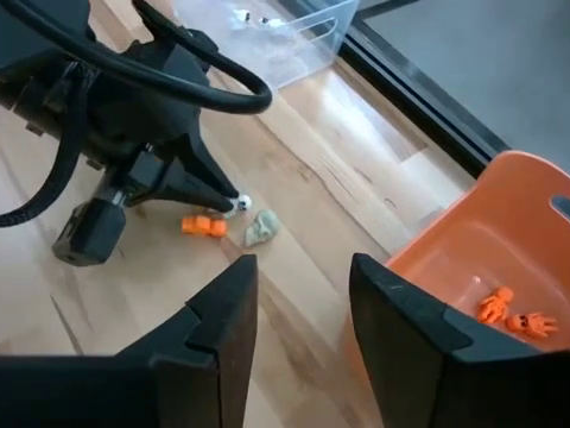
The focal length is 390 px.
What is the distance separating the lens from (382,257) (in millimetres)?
317

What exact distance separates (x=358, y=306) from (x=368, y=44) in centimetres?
40.0

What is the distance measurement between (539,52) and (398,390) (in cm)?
245.4

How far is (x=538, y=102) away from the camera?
5.850 ft

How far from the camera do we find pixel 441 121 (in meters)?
0.378

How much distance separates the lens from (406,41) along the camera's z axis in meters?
1.910

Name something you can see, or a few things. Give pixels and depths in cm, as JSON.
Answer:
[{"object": "orange bin", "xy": [515, 226], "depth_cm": 31.9}]

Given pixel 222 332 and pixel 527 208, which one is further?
pixel 527 208

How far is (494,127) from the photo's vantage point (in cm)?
166.7

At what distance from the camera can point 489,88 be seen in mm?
1794

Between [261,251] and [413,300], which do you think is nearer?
[413,300]

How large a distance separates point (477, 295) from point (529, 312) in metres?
0.040

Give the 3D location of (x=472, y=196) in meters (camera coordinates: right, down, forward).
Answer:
(0.145, -0.013, 0.302)

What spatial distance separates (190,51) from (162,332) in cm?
18.3

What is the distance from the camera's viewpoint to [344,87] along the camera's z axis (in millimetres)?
414

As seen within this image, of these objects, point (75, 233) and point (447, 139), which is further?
point (447, 139)

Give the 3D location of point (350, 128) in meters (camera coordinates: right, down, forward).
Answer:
(0.065, -0.084, 0.384)

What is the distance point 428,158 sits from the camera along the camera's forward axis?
37.7 cm
